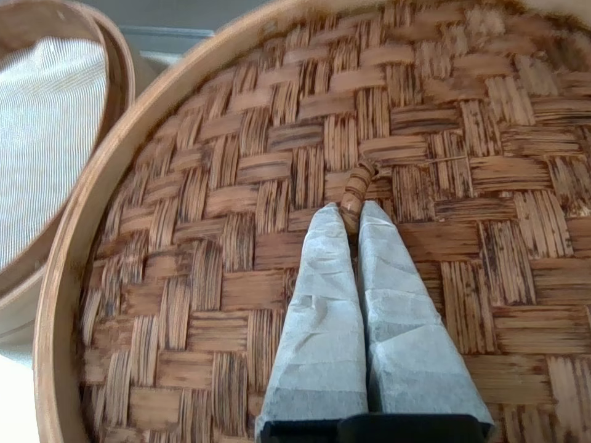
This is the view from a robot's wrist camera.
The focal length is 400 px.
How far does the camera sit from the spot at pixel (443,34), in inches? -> 7.2 inches
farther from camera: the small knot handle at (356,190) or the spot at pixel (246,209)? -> the spot at pixel (246,209)
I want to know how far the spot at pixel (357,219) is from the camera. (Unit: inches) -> 5.2 inches
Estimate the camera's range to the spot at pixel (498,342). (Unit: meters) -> 0.122 meters
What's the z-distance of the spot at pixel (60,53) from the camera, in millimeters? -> 368 millimeters
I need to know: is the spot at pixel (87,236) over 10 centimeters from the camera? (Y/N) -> Y
